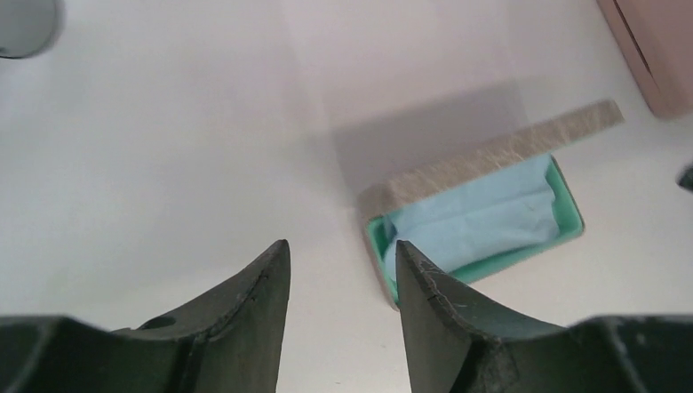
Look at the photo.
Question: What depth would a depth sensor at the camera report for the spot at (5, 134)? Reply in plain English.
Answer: Estimated at 23.8 cm.

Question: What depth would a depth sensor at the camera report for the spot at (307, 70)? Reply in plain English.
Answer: Estimated at 28.5 cm.

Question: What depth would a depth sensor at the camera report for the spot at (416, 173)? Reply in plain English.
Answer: Estimated at 19.3 cm.

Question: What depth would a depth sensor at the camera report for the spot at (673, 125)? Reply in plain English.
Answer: Estimated at 34.1 cm.

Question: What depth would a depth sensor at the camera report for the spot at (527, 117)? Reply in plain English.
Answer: Estimated at 31.2 cm.

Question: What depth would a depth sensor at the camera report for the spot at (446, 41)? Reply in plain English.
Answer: Estimated at 31.4 cm.

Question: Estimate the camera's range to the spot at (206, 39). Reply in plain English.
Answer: 27.6 cm from the camera.

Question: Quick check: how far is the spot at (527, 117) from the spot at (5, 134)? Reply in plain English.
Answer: approx 36.8 cm

